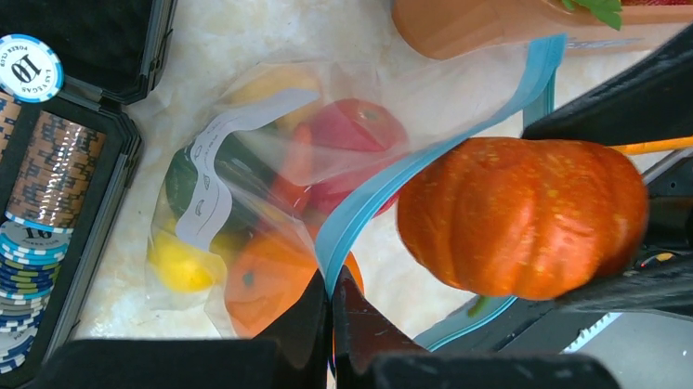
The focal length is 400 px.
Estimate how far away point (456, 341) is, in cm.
42.0
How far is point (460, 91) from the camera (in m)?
0.397
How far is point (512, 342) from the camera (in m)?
0.434
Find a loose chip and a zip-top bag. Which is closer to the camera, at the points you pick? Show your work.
Loose chip: at (25, 67), depth: about 24.8 cm
Zip-top bag: at (333, 80), depth: about 35.8 cm
Depths: 24.8 < 35.8
Closer: loose chip
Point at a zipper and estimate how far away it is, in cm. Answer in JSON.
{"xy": [398, 177], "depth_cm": 12.3}
